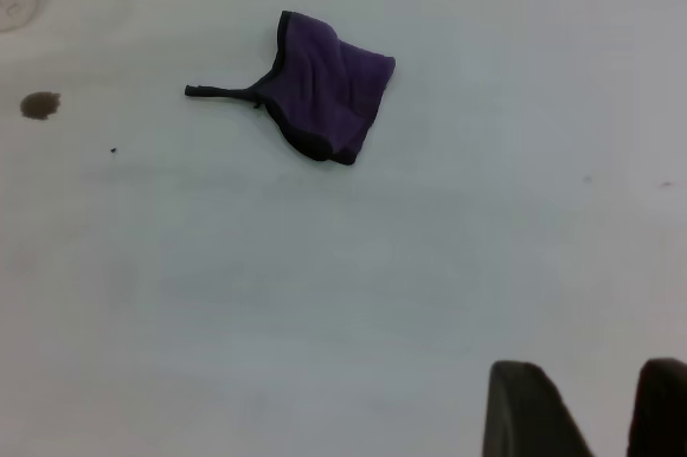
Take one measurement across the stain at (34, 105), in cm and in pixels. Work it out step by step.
Actual span ≈ 3.2 cm
Edges: (20, 105), (58, 105)
Span in pixels = 58 - 20 = 38 px
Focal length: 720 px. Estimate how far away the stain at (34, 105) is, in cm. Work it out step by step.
Distance from the camera = focal length * actual span / span in pixels = 720 * 3.2 / 38 = 60.6 cm
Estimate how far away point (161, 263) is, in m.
0.54
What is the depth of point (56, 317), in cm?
51.3
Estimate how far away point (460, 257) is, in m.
0.54
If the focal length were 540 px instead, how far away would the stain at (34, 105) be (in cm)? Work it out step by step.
Distance from the camera = focal length * actual span / span in pixels = 540 * 3.2 / 38 = 45.5 cm
